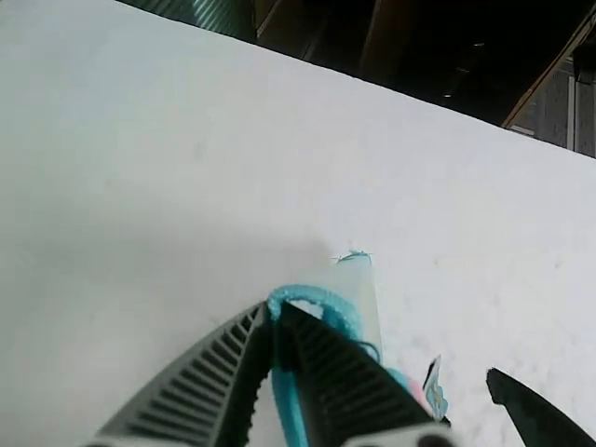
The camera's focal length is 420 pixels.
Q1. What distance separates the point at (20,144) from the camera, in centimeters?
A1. 36.5 cm.

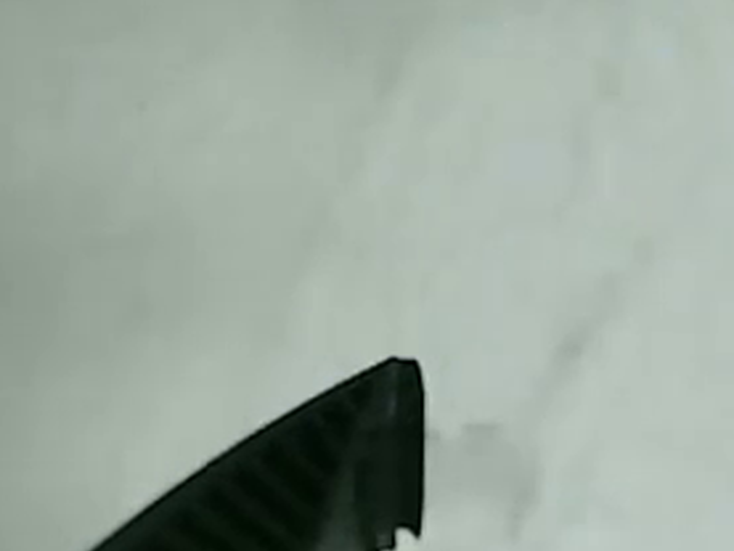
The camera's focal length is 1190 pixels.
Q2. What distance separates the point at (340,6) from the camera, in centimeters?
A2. 19.1 cm.

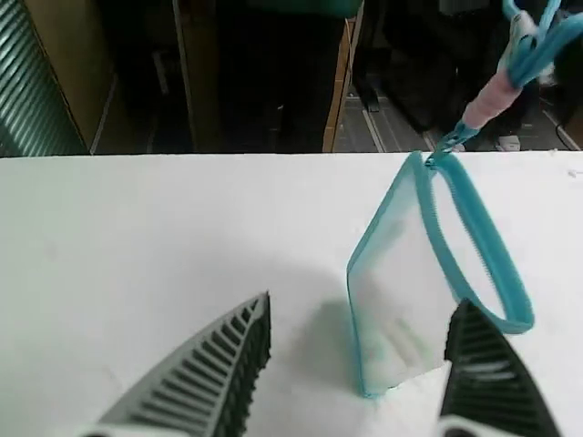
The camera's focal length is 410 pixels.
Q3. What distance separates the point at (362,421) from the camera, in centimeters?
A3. 36.3 cm.

